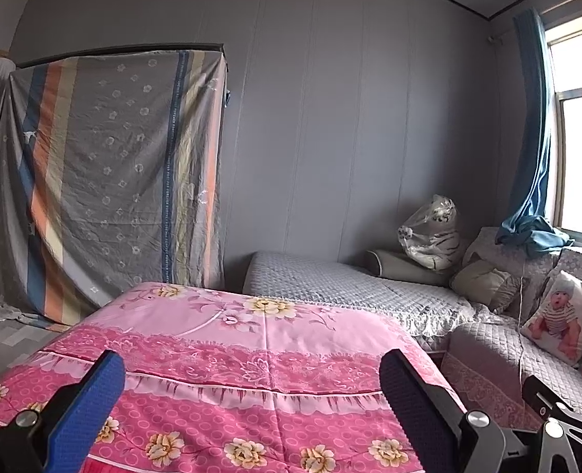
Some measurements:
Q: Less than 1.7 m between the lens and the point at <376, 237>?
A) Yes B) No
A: B
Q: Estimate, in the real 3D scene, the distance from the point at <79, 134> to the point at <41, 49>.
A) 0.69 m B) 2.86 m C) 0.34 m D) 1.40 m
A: D
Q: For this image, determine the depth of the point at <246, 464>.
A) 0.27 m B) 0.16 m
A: A
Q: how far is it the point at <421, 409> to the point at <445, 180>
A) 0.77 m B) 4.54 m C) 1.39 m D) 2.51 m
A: D
